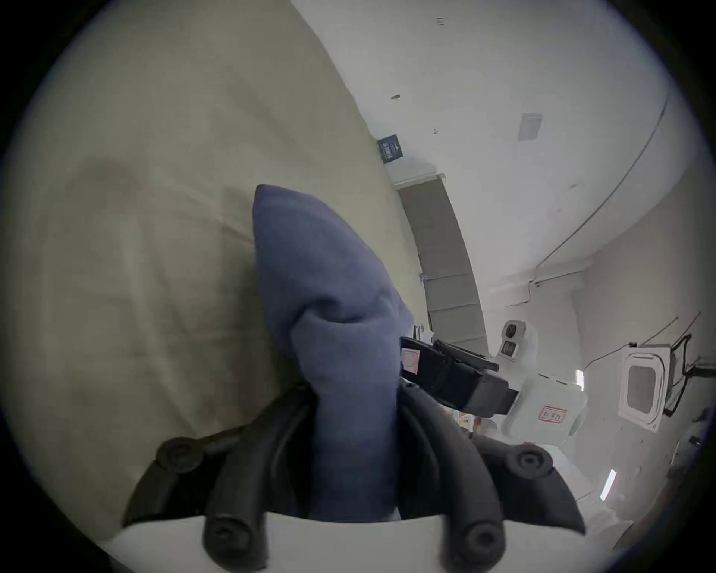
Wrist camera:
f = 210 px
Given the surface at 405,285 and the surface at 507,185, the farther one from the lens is the surface at 507,185.
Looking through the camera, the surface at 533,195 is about 1363 millimetres away.
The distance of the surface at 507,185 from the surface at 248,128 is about 1886 millimetres.
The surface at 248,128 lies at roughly 100 millimetres from the camera.
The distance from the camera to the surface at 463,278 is 982 millimetres.
